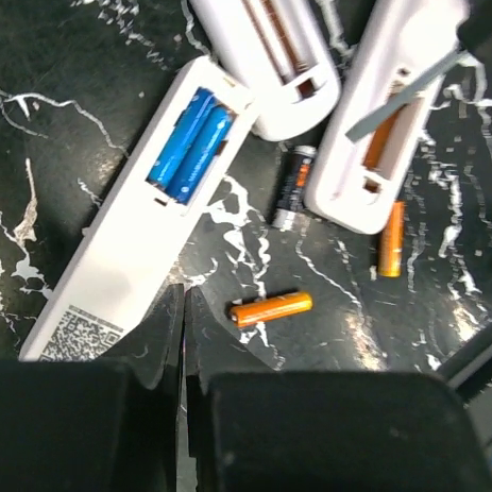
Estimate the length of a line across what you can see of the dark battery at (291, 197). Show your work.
Physical size ≈ 4.1 cm
Opposite edges: (285, 229), (303, 146)
Size in pixels = √((303 − 285)² + (229 − 146)²) = 85 px
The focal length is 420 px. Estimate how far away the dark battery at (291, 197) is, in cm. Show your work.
Distance from the camera = focal length × physical size / size in pixels = 420 × 4.1 / 85 = 20.3 cm
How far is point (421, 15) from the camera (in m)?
0.198
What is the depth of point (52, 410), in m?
0.031
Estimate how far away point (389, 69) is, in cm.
19.7
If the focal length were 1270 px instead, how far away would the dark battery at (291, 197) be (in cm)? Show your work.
Distance from the camera = focal length × physical size / size in pixels = 1270 × 4.1 / 85 = 61.3 cm
